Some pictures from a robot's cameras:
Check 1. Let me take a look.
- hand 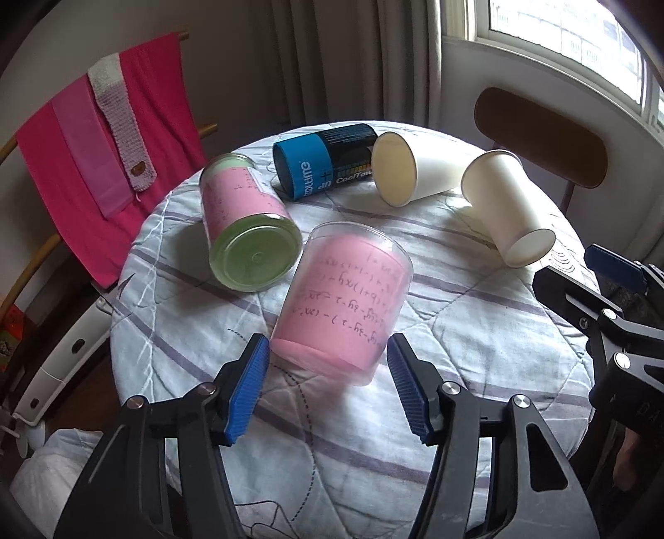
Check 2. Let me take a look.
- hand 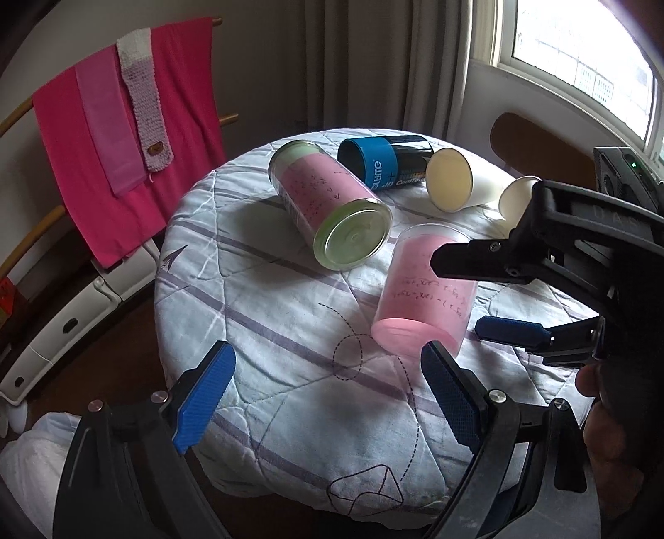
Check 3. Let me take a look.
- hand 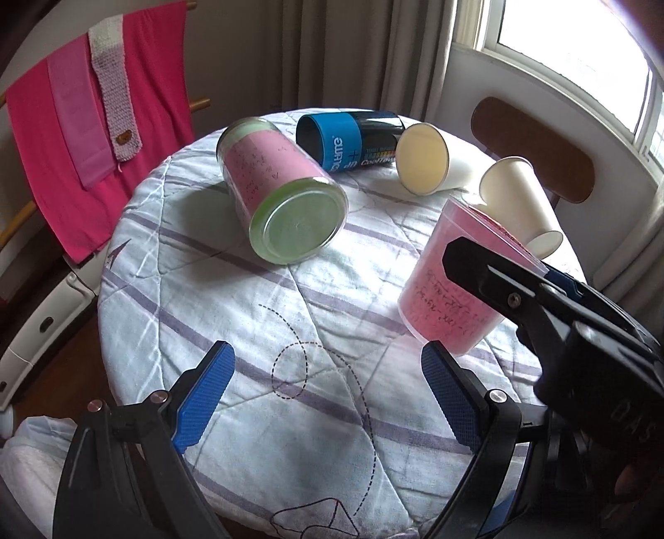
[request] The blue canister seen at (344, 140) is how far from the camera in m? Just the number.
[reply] 0.211
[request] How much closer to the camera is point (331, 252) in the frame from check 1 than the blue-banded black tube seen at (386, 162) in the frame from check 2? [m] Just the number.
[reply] 0.127
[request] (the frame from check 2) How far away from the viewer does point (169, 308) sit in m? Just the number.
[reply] 0.180
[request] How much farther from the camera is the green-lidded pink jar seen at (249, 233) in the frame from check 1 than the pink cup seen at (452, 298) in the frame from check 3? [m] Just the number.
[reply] 0.045
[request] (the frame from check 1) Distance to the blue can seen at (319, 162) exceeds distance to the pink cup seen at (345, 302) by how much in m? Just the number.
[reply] 0.118
